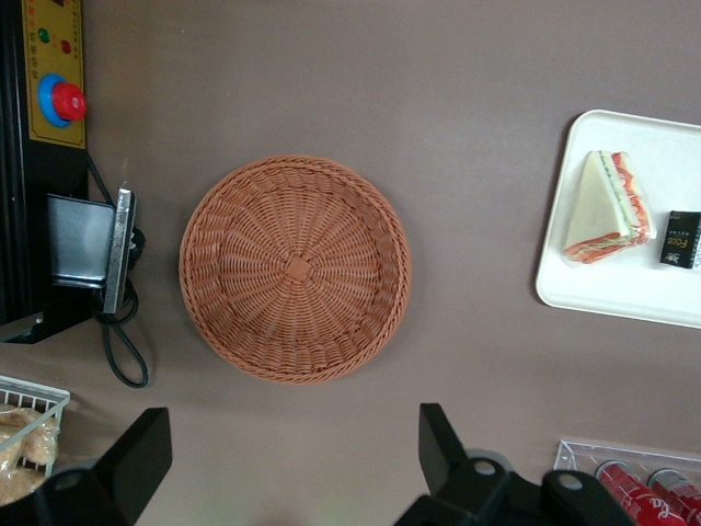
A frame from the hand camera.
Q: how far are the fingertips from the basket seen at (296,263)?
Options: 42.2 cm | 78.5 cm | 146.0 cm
42.2 cm

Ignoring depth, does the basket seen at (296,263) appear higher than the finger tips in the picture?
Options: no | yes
yes

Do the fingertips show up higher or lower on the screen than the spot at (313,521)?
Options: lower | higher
higher

